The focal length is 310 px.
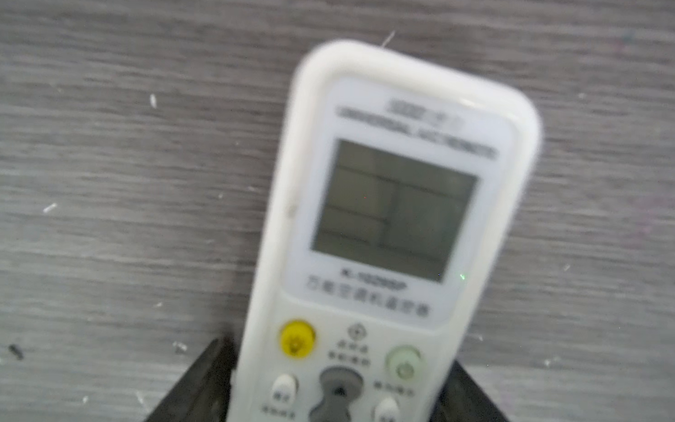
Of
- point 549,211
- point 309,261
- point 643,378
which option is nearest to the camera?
point 309,261

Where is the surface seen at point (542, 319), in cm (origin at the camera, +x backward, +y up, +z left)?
(-10.1, -3.1, -6.2)

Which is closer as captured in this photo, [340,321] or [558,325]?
[340,321]

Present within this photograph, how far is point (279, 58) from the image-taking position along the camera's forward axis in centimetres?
7.2

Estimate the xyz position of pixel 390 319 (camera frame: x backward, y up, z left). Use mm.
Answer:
(-72, -22, -12)

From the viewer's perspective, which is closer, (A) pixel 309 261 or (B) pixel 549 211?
(A) pixel 309 261

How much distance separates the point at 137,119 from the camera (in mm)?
75

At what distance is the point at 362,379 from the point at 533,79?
3.16 inches

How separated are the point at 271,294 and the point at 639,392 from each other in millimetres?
128

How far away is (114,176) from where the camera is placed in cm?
7.9

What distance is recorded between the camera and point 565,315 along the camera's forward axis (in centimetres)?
10.1

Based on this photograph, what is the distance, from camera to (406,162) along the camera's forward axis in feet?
0.202

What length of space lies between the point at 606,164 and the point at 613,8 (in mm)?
36

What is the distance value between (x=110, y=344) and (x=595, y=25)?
0.158 metres

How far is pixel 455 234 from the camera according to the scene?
66 millimetres

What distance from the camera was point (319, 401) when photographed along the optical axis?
0.257 ft

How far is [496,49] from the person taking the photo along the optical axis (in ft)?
0.242

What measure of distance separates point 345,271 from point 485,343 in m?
0.063

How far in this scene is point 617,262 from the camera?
95 mm

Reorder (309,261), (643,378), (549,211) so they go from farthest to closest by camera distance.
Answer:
1. (643,378)
2. (549,211)
3. (309,261)

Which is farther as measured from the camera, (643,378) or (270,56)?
(643,378)

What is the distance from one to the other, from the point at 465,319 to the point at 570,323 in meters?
0.052

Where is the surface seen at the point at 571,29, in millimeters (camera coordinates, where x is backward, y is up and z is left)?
(-73, 41, -56)
